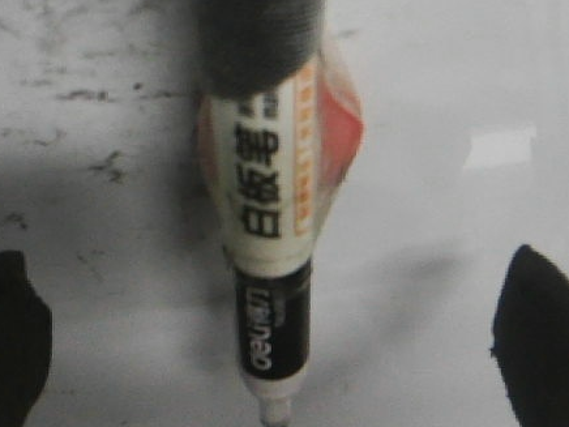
The surface at <239, 95>: more than 13 cm from the lens or not? Write 1 for yes and 0 for no. 0
Camera distance of the surface at <55, 332>? Measure in cm. 15.2 cm
Could you tell me how far apart the surface at <309, 180> and the surface at <94, 33> really are? Measure in cm. 4.4 cm
Estimate the true distance between the surface at <525, 265> and the surface at <55, 332>. Measure in cm. 10.6 cm
Give an estimate of the distance between the surface at <239, 95> and the surface at <118, 252>. Measure in cm. 6.4 cm
Please report the distance between the lens and the surface at <118, 252>. Measure in cm. 13.8 cm
So how far away from us is the surface at <94, 33> in this picture? Measure in cm. 10.6 cm
